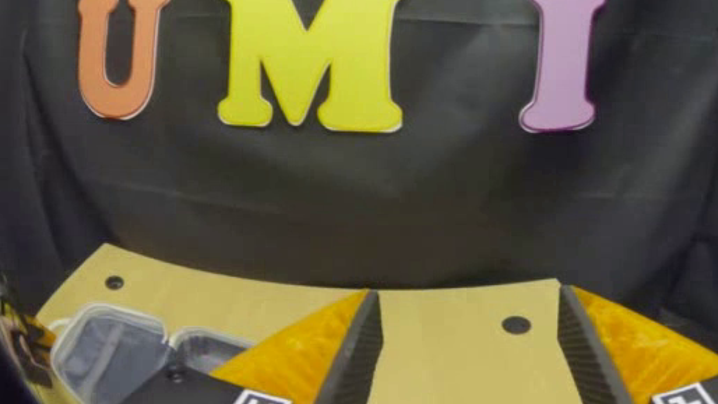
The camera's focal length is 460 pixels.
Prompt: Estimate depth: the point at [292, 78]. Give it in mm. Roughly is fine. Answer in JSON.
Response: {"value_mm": 744}

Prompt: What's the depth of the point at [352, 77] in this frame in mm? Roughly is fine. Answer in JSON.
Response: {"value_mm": 737}

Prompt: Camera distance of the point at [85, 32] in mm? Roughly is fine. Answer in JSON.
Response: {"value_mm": 731}

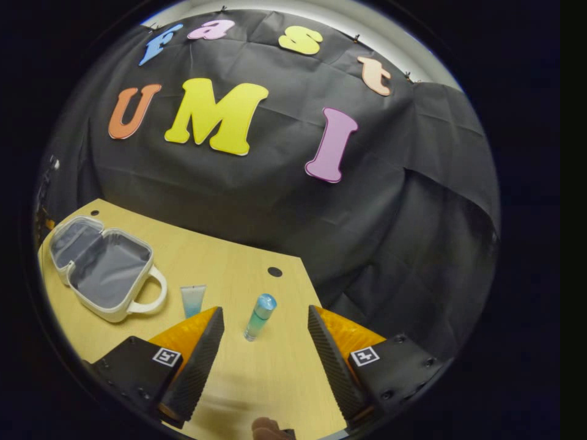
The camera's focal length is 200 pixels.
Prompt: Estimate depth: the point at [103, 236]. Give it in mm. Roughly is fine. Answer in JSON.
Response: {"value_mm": 365}

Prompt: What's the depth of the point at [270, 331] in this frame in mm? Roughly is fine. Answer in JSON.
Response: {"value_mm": 415}

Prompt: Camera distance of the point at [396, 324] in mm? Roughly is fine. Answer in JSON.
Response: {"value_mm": 725}

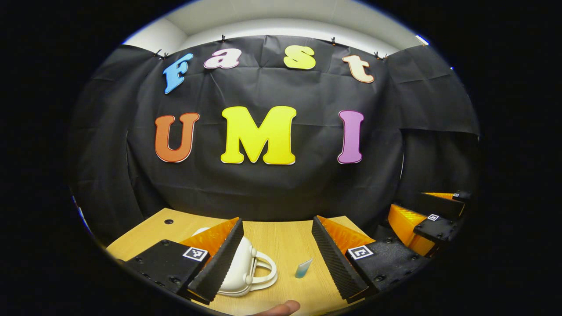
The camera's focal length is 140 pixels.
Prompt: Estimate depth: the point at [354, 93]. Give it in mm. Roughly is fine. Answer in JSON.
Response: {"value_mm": 565}

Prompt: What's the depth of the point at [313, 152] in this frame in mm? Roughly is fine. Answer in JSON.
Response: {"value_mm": 559}

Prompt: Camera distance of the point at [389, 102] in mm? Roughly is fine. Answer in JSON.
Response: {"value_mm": 540}

